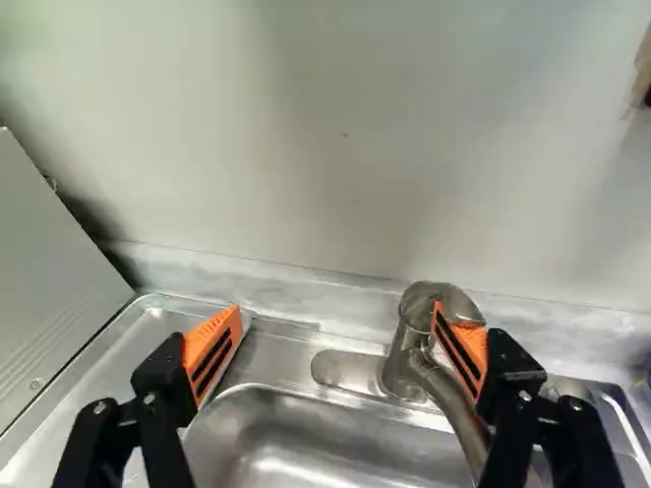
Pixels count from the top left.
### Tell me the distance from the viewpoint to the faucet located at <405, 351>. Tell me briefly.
Depth: 252 millimeters.

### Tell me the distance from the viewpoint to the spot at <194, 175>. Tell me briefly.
Depth: 322 millimeters.

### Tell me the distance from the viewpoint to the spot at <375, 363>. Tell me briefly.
Depth: 359 millimeters.

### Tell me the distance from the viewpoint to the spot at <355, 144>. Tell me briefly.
Depth: 257 millimeters.

